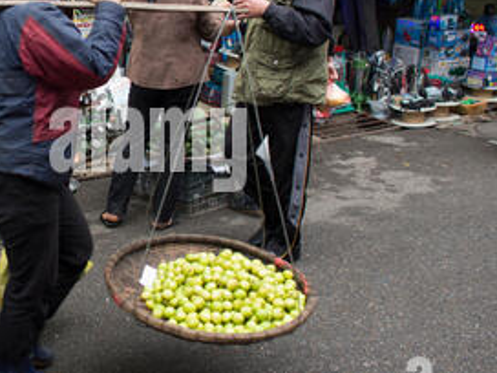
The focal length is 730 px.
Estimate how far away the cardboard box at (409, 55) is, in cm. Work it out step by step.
Edges: (392, 55), (422, 55)
Actual size ≈ 29.8 cm
Size in the image = 422 − 392 = 30 px
Distance from the camera = focal length × actual size / size in the image = 730 × 29.8 / 30 = 725.1 cm
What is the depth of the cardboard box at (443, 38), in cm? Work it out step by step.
Edges: (427, 39), (460, 38)
Actual size ≈ 32.5 cm
Size in the image = √((460 − 427)² + (39 − 38)²) = 33 px
Distance from the camera = focal length × actual size / size in the image = 730 × 32.5 / 33 = 718.9 cm
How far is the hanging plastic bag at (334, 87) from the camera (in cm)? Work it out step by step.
Edges: (332, 58), (325, 111)
Actual size ≈ 27.9 cm
Size in the image = √((332 − 325)² + (111 − 58)²) = 53 px
Distance from the camera = focal length × actual size / size in the image = 730 × 27.9 / 53 = 384.3 cm
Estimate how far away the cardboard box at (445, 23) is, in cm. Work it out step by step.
Edges: (428, 23), (458, 21)
Actual size ≈ 29.2 cm
Size in the image = √((458 − 428)² + (23 − 21)²) = 30 px
Distance from the camera = focal length × actual size / size in the image = 730 × 29.2 / 30 = 710.5 cm
